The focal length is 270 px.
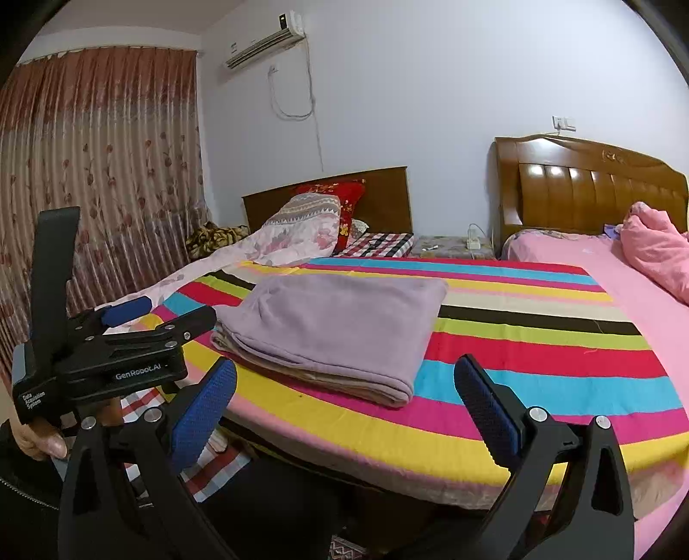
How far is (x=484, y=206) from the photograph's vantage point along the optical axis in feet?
4.926

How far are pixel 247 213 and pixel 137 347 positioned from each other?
8.108 feet

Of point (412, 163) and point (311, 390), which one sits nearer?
point (311, 390)

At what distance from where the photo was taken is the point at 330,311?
36.4 cm

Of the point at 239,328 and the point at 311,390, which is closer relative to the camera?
the point at 311,390

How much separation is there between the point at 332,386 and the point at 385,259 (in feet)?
1.661

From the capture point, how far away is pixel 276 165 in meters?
2.035

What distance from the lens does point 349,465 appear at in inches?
7.86

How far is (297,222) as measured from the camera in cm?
161.8

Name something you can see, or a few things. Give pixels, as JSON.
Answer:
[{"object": "curtain", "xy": [86, 172]}]

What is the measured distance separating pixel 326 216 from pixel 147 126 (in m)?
1.957

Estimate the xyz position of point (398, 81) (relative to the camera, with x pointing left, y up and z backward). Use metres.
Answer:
(-0.364, 1.377, -1.389)

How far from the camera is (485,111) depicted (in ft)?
4.079

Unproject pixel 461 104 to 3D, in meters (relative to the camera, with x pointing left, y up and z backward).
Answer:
(-0.744, 1.152, -1.291)

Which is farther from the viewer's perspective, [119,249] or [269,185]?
[269,185]

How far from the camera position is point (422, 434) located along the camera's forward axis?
0.207 metres

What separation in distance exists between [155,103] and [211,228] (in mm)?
1449

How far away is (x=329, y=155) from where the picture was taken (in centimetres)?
182.2
